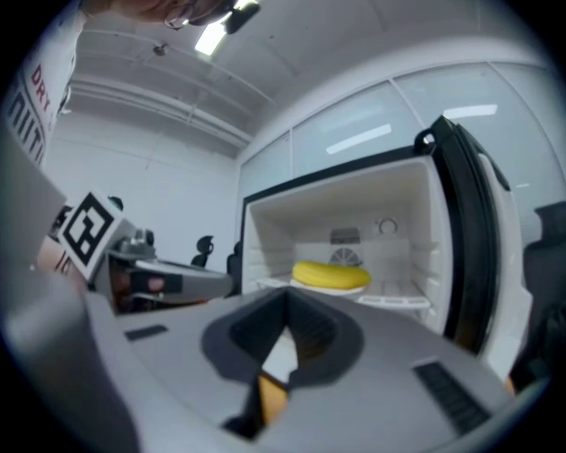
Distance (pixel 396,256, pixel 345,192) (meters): 0.21
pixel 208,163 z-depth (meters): 1.78
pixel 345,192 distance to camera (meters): 0.22
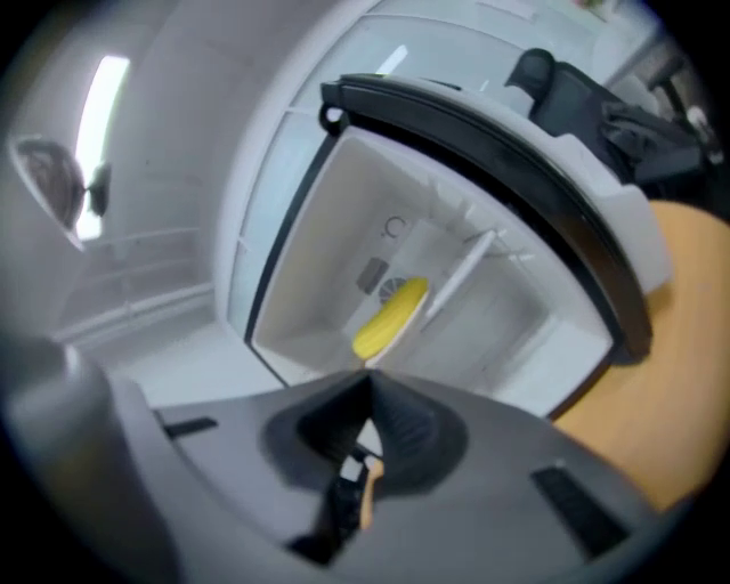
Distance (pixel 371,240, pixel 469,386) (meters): 0.38
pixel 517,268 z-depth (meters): 0.19
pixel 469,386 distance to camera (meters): 0.30
